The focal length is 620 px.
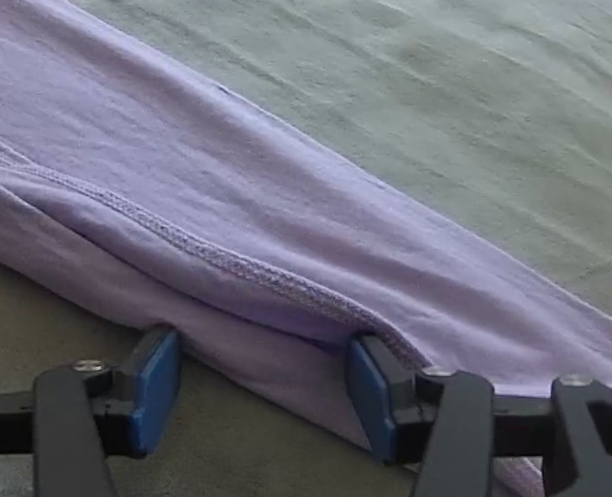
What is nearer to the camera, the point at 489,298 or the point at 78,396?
the point at 78,396

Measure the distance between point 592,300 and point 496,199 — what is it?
6.0cm

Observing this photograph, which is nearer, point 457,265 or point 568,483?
point 568,483

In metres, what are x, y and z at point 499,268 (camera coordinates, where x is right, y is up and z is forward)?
(0.072, -0.008, 0.226)

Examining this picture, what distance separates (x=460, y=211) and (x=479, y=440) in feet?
0.590

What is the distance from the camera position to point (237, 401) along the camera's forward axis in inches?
6.41

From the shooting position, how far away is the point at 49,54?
0.237 metres

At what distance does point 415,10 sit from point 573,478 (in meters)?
0.341

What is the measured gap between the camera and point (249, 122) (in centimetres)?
23.4

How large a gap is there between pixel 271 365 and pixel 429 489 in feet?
0.307

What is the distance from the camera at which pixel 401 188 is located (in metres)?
0.249

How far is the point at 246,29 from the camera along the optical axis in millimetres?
299

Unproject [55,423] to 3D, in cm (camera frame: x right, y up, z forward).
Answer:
(-3.3, -2.4, 7.8)

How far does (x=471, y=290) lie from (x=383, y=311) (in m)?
0.035

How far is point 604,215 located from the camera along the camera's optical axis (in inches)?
10.68

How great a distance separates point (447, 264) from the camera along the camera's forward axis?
0.700 feet

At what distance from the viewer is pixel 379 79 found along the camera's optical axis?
0.979 ft

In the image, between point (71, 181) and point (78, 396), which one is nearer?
point (78, 396)

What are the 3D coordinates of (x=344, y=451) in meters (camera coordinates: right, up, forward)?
(0.011, -0.056, 0.165)

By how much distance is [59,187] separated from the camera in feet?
0.577

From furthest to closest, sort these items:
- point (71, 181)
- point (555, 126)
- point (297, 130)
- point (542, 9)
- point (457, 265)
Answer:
1. point (542, 9)
2. point (555, 126)
3. point (297, 130)
4. point (457, 265)
5. point (71, 181)

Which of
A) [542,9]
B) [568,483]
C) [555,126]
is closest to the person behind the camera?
[568,483]

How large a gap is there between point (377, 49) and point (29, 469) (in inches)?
10.39
